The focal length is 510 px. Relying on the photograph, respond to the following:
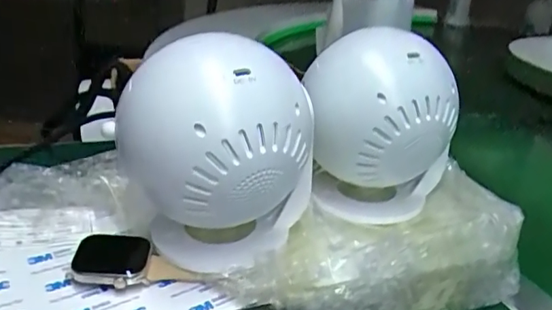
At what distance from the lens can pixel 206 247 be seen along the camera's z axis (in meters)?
0.31

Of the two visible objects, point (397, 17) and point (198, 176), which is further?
point (397, 17)

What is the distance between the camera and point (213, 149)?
24.4cm

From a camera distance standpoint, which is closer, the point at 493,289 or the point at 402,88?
the point at 402,88

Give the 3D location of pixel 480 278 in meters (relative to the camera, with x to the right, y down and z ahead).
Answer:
(0.132, 0.080, 0.331)

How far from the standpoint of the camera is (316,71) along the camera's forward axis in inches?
13.04

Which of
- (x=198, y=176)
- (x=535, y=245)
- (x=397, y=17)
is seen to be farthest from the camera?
(x=535, y=245)

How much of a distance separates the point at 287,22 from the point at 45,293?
1.08 metres

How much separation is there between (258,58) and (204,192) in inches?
3.76

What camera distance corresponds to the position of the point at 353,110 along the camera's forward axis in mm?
312

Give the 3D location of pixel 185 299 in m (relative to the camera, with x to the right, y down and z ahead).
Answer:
(-0.050, 0.079, 0.281)

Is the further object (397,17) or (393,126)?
(397,17)

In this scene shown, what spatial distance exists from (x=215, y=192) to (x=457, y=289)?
0.582 ft

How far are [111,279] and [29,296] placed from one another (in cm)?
4.2

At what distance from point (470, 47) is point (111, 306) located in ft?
5.18

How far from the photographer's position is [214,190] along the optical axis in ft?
0.82

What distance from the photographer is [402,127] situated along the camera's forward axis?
0.31 m

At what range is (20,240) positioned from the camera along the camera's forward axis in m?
0.31

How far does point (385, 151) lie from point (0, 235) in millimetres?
240

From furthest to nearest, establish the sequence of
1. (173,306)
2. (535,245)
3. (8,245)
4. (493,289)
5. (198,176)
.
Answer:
(535,245)
(493,289)
(8,245)
(173,306)
(198,176)

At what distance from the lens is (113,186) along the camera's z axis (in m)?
0.33

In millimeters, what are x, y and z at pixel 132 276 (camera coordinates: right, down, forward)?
(-79, 67, 283)

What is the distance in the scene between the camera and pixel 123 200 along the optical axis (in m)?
0.33
